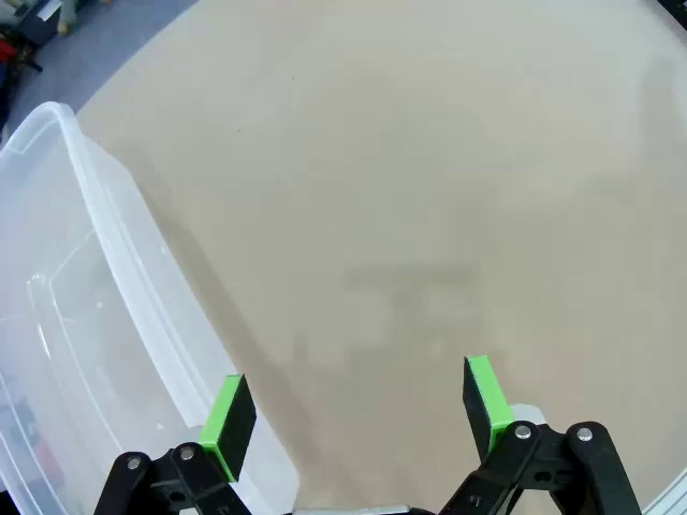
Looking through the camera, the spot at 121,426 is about 26.9 cm away.
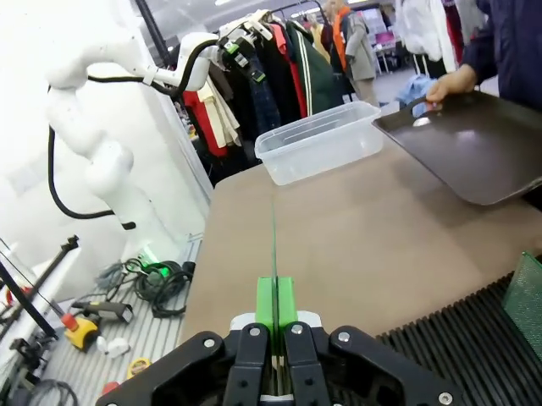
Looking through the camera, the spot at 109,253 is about 204.9 cm away.
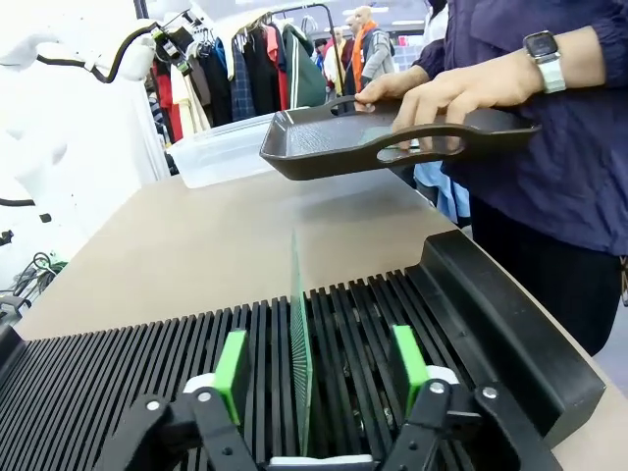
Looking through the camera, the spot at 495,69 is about 29.3 cm away.
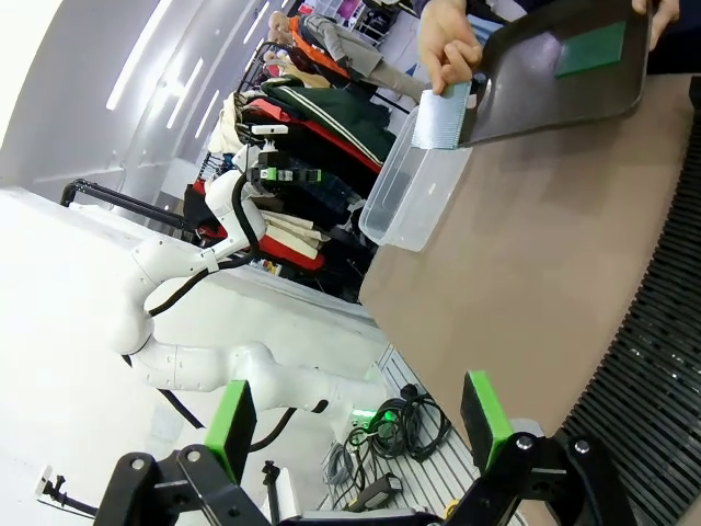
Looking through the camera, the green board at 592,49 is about 40.2 cm away.
